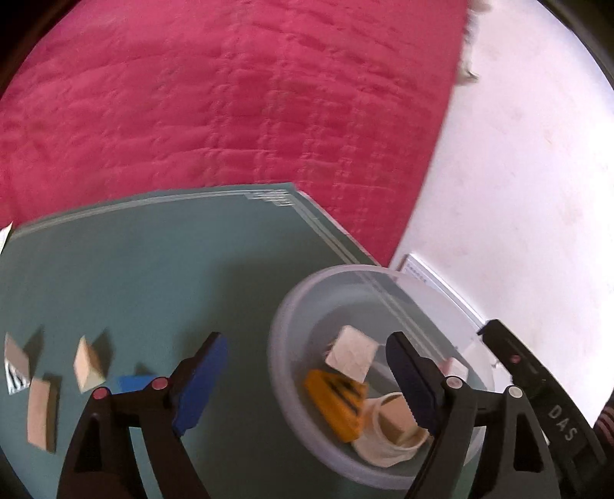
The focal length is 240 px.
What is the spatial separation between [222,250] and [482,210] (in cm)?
74.1

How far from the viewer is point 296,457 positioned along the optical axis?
0.125 metres

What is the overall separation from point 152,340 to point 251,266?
0.140 m

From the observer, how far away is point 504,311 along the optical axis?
0.569 meters

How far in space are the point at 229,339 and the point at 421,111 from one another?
72.2cm

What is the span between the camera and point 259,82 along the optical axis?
318 millimetres

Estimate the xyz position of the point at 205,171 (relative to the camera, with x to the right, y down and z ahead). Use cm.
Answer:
(-19.1, -18.2, 38.4)

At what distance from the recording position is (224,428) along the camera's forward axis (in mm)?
130

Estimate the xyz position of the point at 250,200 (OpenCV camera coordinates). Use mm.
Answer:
(-102, -120, 393)

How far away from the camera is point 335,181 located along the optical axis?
54.1cm

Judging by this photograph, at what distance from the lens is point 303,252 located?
1.023ft

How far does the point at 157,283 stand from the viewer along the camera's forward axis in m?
0.210

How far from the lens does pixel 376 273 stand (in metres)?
0.263

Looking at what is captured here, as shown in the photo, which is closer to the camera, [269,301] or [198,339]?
[198,339]

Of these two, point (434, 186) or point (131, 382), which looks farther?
point (434, 186)

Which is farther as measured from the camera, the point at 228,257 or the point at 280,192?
the point at 280,192

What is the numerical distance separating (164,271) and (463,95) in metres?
0.922

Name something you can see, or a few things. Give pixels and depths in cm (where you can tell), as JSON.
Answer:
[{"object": "orange block", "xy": [334, 399], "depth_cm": 13.9}, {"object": "pale wooden cube", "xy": [351, 355], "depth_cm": 17.0}, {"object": "striped wedge", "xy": [16, 365]}, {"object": "flat wooden block", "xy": [40, 415]}, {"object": "wooden wedge", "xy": [87, 365]}, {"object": "clear plastic bowl", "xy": [284, 346]}]
